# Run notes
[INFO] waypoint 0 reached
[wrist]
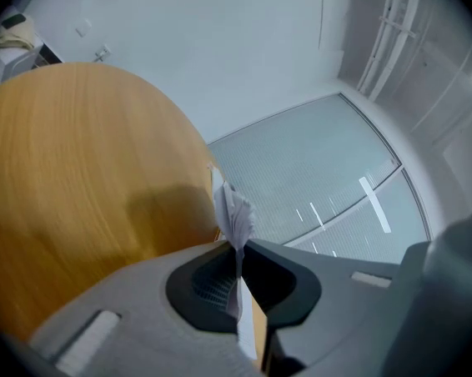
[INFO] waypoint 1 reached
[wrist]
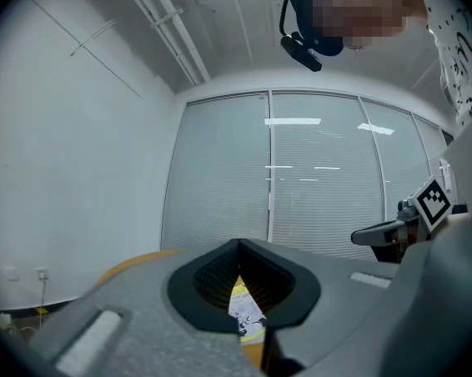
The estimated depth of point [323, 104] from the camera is 1047mm.
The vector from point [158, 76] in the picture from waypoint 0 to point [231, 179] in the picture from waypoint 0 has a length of 1030mm.
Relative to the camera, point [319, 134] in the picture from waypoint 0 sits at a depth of 995mm.
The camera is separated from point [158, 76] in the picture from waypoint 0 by 650mm.
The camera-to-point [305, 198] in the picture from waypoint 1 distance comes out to 964mm.
